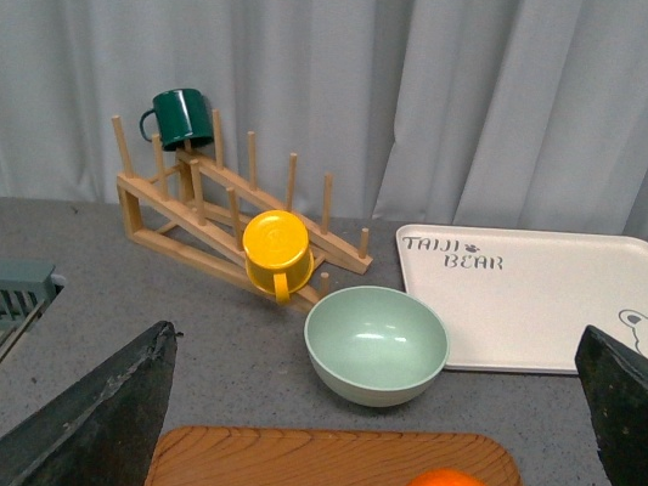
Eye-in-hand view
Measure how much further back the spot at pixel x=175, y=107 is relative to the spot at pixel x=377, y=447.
Roughly 25.0 centimeters.

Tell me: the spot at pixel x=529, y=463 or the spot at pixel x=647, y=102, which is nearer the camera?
Going with the spot at pixel x=529, y=463.

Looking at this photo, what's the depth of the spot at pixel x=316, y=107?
It's roughly 65.5 centimeters from the lens.

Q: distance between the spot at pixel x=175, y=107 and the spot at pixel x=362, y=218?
Somewhere around 31.3 centimeters.

